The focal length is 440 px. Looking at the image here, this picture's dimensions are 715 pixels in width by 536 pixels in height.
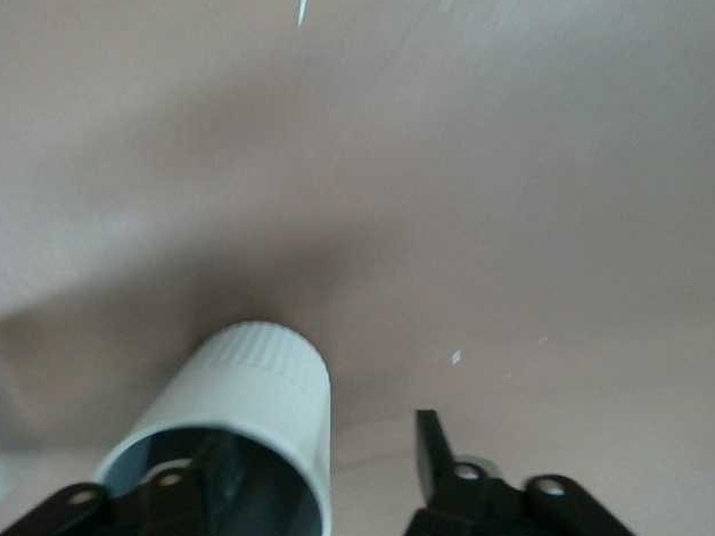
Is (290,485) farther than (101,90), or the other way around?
(101,90)

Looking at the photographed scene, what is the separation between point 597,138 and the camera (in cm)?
20.5

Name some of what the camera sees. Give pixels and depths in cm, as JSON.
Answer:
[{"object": "cup", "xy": [260, 393], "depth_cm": 16.2}]

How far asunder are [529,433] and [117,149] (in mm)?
262

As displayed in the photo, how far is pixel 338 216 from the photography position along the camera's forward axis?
0.216 meters

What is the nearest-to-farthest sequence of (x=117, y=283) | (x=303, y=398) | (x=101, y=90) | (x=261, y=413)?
(x=261, y=413) → (x=303, y=398) → (x=101, y=90) → (x=117, y=283)

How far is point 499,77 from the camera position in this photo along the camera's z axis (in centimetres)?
19.8

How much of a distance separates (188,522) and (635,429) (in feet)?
0.833

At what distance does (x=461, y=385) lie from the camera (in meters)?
0.241

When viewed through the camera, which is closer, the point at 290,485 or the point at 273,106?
the point at 290,485

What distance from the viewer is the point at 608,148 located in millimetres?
206

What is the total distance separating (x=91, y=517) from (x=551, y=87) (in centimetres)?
22.7

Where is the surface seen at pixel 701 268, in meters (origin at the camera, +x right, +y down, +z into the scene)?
(0.176, 0.000, 0.222)

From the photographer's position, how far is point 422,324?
23.1cm

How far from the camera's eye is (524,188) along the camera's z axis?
0.212m

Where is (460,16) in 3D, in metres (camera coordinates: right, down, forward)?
(0.045, -0.110, 0.191)

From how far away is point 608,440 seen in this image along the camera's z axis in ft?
0.820

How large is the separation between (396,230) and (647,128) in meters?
0.126
